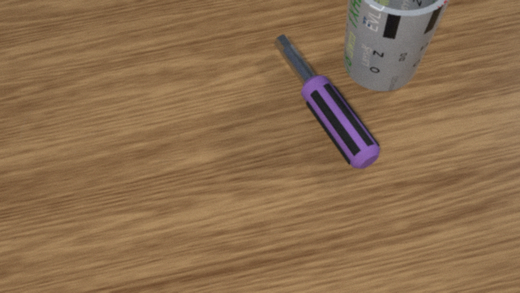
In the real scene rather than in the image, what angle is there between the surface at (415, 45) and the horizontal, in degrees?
Roughly 87°

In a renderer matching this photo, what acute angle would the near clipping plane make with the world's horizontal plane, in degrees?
Roughly 27°

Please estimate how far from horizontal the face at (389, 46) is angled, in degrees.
Roughly 87°

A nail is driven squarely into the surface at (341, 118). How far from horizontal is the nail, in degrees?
Roughly 83°

